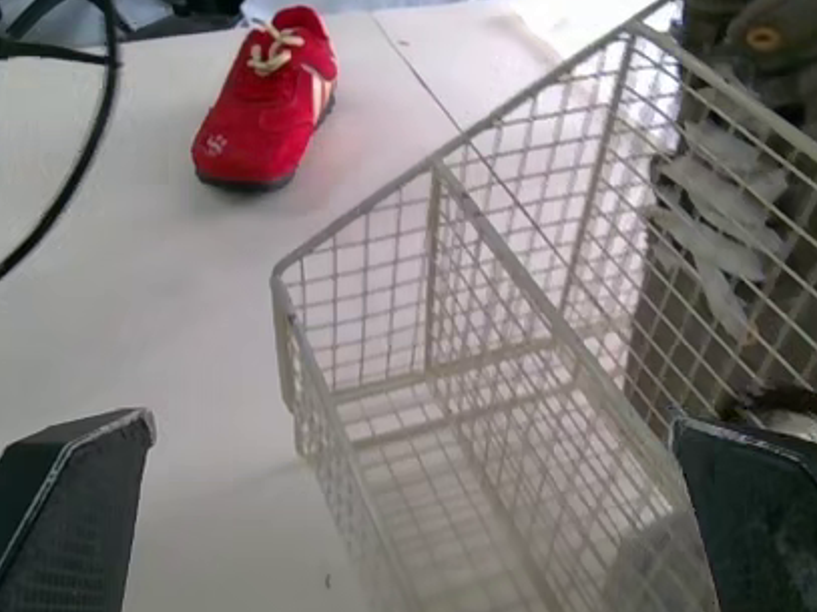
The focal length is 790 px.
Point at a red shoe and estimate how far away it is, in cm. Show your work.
Location: (265, 117)
Endpoints: (228, 80), (317, 125)
Apparent size = √((317 - 228)² + (125 - 80)²) = 100 px
Actual size ≈ 6.7 cm
Distance = focal length × actual size / apparent size = 790 × 6.7 / 100 = 52.9 cm
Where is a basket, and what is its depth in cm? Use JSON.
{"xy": [430, 354], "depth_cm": 35.3}
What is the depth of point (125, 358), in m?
0.410
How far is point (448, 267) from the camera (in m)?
0.313
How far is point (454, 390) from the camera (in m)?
0.378
